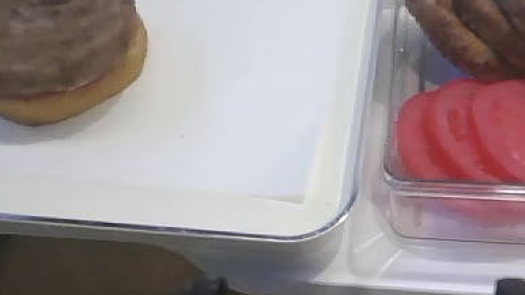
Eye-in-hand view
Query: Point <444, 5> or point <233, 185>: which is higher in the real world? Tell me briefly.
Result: Point <444, 5> is higher.
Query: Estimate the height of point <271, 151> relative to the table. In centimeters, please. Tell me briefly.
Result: It's 0.0 centimeters up.
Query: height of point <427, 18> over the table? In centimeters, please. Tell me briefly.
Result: Its height is 5.0 centimeters.
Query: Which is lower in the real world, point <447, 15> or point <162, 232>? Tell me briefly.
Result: It's point <162, 232>.
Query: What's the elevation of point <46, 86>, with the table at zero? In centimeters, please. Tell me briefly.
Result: It's 3.3 centimeters up.
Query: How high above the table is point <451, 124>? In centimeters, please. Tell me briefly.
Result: Its height is 3.5 centimeters.
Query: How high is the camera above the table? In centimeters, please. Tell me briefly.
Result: It's 26.5 centimeters up.
